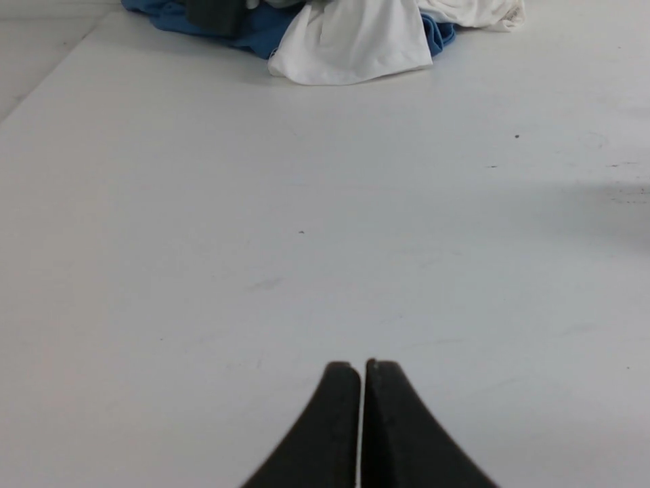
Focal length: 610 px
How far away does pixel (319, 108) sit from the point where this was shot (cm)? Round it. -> 51
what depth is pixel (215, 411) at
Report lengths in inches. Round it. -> 11
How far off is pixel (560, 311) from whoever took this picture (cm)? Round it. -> 31
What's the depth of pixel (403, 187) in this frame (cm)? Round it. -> 41
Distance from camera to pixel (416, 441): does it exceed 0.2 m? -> No
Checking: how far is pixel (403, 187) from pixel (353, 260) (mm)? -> 82
